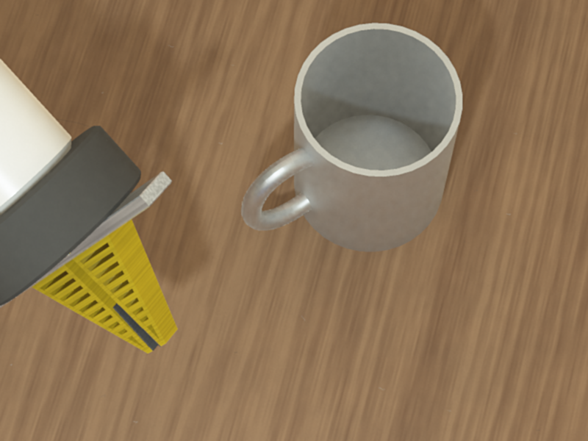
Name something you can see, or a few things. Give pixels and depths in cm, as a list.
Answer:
- mug [367, 125]: 89.2 cm

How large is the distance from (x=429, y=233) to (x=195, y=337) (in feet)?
0.436

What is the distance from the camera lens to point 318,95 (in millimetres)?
843

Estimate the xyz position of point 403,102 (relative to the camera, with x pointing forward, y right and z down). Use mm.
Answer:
(870, 56, -61)

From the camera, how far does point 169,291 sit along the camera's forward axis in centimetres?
86.4

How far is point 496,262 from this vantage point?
0.870 m

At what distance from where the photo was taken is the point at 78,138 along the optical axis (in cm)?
72.3

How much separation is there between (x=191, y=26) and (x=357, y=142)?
4.47 inches

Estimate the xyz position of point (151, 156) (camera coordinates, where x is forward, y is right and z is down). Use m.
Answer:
(0.890, -0.075, -0.033)

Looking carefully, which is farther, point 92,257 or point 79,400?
point 79,400

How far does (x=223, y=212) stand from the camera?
2.886ft

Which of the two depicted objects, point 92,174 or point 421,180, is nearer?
point 92,174

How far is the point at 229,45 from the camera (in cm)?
91.3

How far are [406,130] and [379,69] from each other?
2.32 inches

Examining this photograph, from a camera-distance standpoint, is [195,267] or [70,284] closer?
[70,284]

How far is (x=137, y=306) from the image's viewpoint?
711 millimetres

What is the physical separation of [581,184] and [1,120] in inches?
13.30

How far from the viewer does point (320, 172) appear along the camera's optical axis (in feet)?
2.618
